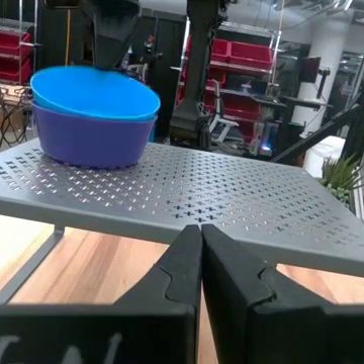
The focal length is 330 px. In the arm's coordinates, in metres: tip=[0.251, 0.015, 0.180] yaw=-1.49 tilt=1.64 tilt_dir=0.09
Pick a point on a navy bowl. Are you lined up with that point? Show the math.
Navy bowl: pixel (94, 141)
Where the gripper would land if it went straight down: (180, 347)
Offset right in the picture ≈ -0.073 m
Offset up in the picture ≈ 0.161 m
Picture right, in the arm's axes = (cos(yaw), sin(yaw)) = (cos(-1.49), sin(-1.49)) = (0.081, -0.997)
Picture up, in the arm's axes = (-sin(yaw), cos(yaw)) = (0.997, 0.081)
Move = offset right × picture right + offset up × picture up = -0.073 × (0.081, -0.997) + 0.161 × (0.997, 0.081) = (0.155, 0.086) m
Target = tip + move = (0.251, 0.015) + (0.155, 0.086) = (0.406, 0.101) m
Length of the move = √(0.155² + 0.086²) = 0.177 m
Lined up (within 0.02 m)? 0.177 ≥ 0.02, so no
